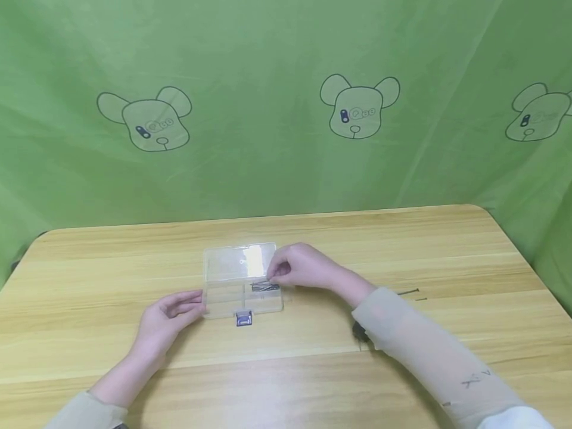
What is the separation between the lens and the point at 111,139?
1.491ft

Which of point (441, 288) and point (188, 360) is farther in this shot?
point (441, 288)

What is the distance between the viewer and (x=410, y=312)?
1.191ft

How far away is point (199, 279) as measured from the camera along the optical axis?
1.795 feet

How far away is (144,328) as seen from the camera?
424 mm

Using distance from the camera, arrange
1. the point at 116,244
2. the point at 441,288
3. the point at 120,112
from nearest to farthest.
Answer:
the point at 120,112
the point at 441,288
the point at 116,244

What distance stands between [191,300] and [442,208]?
0.580m

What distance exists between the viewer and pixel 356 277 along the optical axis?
1.409 ft

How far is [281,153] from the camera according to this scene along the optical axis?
1.693 ft

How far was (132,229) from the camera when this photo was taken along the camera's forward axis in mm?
612

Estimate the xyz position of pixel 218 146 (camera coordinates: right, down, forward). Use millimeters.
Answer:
(-116, -129, 497)

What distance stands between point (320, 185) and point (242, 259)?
22.4 cm

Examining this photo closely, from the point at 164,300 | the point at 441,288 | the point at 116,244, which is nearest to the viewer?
the point at 164,300

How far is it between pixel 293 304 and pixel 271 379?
0.130 m

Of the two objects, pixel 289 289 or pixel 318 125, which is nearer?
pixel 318 125

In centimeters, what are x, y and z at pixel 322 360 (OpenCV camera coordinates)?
(5.6, 25.1, 44.5)

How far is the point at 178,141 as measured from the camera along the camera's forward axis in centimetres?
47.8

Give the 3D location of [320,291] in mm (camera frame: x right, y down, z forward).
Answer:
(63, 156, 525)

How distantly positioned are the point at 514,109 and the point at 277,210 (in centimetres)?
48.0

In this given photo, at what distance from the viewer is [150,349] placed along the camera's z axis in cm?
39.9

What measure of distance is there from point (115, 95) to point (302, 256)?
36.5 centimetres

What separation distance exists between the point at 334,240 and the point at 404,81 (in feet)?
1.123
